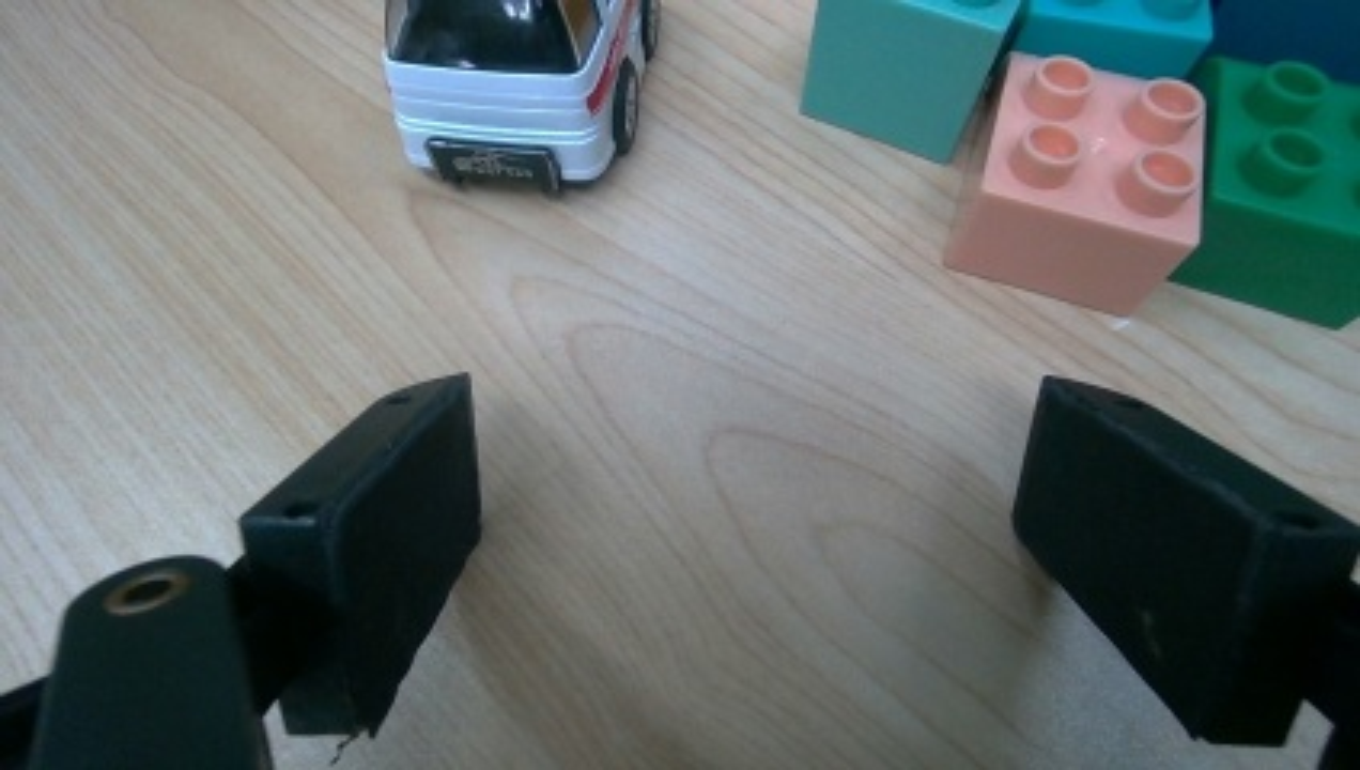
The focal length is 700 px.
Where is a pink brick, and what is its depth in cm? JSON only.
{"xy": [1082, 184], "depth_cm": 10.7}
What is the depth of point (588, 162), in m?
0.123
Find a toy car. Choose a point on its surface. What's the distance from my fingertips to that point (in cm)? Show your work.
Where the fingertips would meet: pixel (733, 424), depth ≈ 11.2 cm
Toy car: pixel (514, 81), depth ≈ 11.1 cm
Forward = object depth - fingertip depth = 11.1 - 11.2 = -0.1 cm
Right of the fingertips ≈ -3.5 cm
Down from the fingertips ≈ -5.5 cm
Distance = √(forward² + right² + down²) = √((-0.1)² + (-3.5)² + (-5.5)²) = 6.5 cm
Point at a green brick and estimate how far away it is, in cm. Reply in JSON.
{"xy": [1281, 194], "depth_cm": 10.5}
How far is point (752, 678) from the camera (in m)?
0.092
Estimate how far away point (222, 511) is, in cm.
10.3
